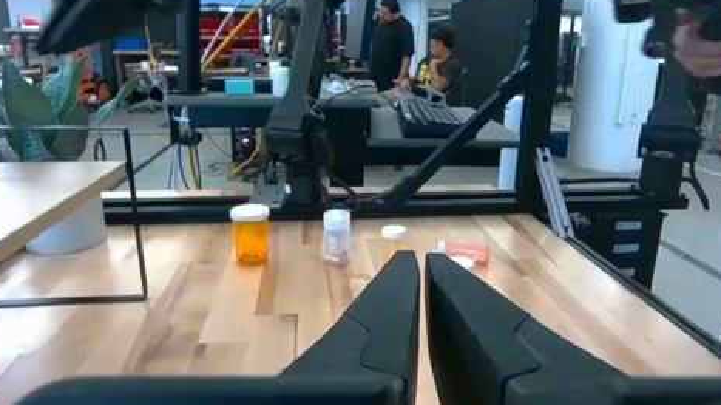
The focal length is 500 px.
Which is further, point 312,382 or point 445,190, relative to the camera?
point 445,190

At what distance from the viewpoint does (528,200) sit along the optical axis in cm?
66.6

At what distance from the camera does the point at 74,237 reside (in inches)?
19.71

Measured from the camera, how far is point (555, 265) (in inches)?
19.01

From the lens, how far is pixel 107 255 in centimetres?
50.1

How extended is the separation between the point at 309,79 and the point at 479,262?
1.090ft

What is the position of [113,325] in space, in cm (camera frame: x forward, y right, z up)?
(39.7, -19.2, -9.5)

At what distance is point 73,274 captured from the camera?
1.531 feet

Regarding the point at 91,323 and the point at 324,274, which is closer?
the point at 91,323

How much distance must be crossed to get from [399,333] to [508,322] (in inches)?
0.64

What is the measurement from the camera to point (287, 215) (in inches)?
23.68

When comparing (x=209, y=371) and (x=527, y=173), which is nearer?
(x=209, y=371)

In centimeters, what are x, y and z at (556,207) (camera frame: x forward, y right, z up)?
(60.1, 23.9, -0.6)

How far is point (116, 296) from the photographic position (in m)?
0.43

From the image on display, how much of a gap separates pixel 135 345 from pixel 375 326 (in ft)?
1.17

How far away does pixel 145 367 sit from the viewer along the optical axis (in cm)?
35.3

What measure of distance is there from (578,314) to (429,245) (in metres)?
0.16
